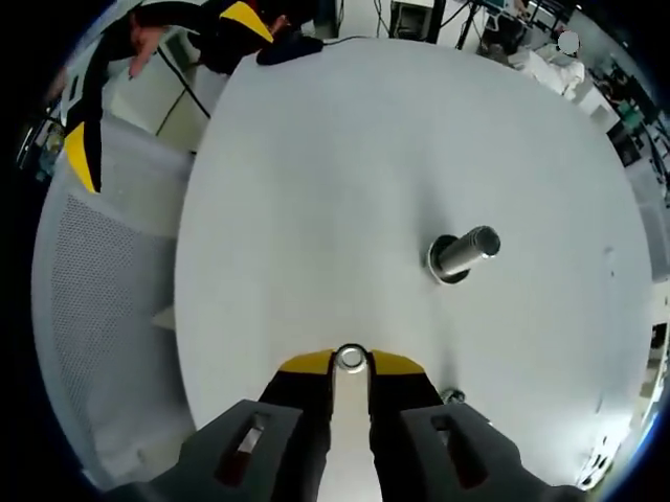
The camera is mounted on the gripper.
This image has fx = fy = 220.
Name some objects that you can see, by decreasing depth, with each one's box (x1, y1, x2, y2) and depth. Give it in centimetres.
1. silver metal bolt: [336, 345, 366, 373], 12.2 cm
2. silver metal bolt: [438, 226, 500, 278], 9.5 cm

